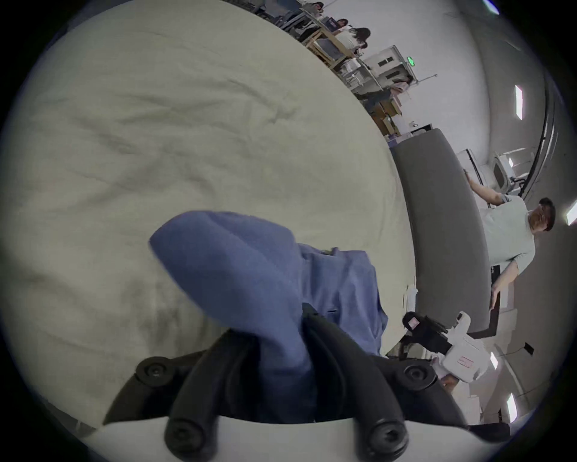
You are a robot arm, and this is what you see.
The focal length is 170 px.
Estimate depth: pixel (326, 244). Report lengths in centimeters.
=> Roughly 27.4cm.
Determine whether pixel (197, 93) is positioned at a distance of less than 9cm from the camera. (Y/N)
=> N
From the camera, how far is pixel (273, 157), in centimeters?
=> Looks like 23.5cm.
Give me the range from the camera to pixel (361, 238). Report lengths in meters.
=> Somewhere near 0.369m.
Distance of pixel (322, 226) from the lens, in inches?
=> It's roughly 11.0in from the lens.
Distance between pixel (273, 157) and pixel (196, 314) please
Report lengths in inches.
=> Around 8.7in.
